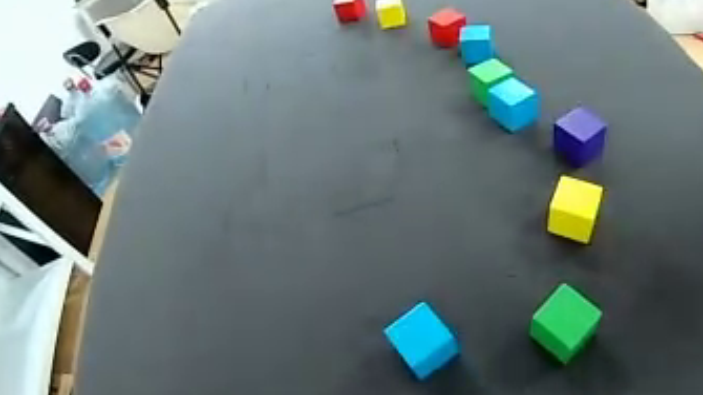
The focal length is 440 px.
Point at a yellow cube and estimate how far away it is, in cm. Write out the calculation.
Position in the image: (573, 211)
Edges: (566, 236), (581, 181)
Size in the image = sqrt((581 - 566)^2 + (236 - 181)^2) = 57 px
True size: about 3.9 cm
Depth = focal length * true size / size in the image = 440 * 3.9 / 57 = 30.1 cm
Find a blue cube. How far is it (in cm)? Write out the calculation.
Position in the image: (424, 341)
Edges: (404, 316), (442, 366)
Size in the image = sqrt((442 - 404)^2 + (366 - 316)^2) = 63 px
True size: about 3.8 cm
Depth = focal length * true size / size in the image = 440 * 3.8 / 63 = 26.5 cm
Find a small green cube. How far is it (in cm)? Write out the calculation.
Position in the image: (563, 324)
Edges: (543, 347), (586, 298)
Size in the image = sqrt((586 - 543)^2 + (347 - 298)^2) = 65 px
True size: about 3.8 cm
Depth = focal length * true size / size in the image = 440 * 3.8 / 65 = 25.7 cm
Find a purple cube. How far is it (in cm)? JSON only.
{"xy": [578, 135], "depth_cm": 30.8}
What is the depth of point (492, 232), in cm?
31.6
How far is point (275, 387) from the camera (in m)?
0.287
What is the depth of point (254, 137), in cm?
43.3
